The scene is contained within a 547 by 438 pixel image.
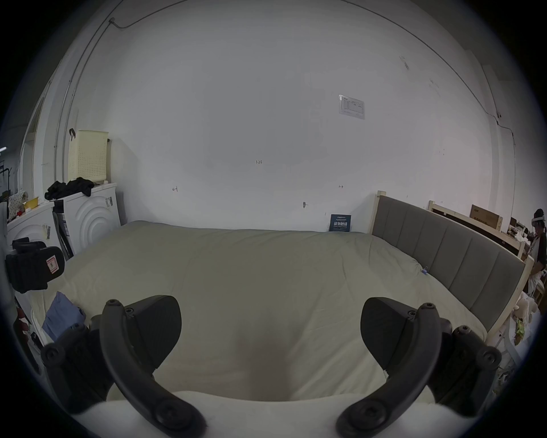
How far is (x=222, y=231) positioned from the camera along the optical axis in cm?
104.7

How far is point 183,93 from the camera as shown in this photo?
864 millimetres

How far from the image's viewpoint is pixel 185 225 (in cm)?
115.8

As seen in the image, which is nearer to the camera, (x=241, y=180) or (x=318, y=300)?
(x=318, y=300)

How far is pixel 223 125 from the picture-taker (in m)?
0.97

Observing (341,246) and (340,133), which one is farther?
(340,133)

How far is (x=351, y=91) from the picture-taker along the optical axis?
904 mm

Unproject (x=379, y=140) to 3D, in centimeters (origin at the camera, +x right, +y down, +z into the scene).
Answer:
(84.4, -62.8, 101.7)

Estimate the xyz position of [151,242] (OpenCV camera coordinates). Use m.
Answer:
(-0.721, 0.137, 0.773)

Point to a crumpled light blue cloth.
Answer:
[60, 318]

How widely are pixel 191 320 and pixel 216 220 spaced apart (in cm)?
85.3

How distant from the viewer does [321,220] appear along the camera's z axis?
1.19 m

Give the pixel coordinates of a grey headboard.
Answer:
[449, 258]

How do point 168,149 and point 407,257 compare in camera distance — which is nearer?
point 407,257

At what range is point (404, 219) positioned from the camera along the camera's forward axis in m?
0.78

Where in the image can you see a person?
[538, 243]

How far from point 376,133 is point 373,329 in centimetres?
141.8

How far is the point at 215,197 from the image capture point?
1110mm

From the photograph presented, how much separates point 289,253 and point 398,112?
151.6 centimetres

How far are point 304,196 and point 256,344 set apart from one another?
97.2 cm
